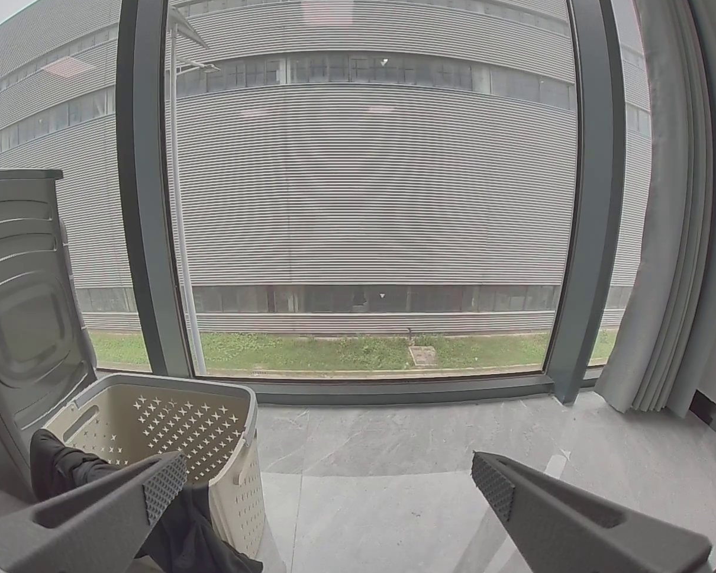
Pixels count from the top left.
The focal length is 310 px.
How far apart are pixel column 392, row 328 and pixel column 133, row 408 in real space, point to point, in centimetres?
Looks like 81.8 centimetres.
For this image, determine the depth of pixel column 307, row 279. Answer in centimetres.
Close to 99.2 centimetres.
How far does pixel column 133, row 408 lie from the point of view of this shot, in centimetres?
Its depth is about 54.9 centimetres.
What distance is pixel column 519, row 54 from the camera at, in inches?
Looks like 32.9 inches.
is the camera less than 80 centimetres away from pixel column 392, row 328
no
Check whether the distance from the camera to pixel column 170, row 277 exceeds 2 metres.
no
